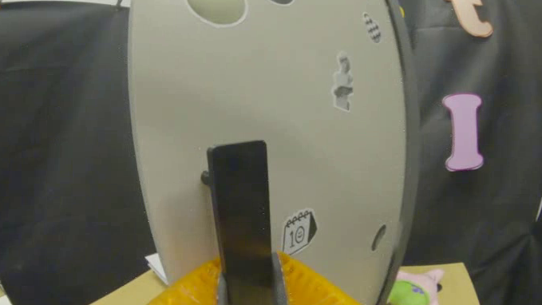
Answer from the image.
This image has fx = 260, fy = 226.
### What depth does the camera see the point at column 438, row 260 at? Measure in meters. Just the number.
0.821

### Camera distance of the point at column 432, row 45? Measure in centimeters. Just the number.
69.7

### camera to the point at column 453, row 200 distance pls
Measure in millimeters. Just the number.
770

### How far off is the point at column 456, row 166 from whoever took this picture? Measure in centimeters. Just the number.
74.4

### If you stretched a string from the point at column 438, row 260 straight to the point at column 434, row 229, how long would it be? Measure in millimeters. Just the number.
192

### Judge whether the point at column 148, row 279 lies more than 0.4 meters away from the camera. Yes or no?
yes

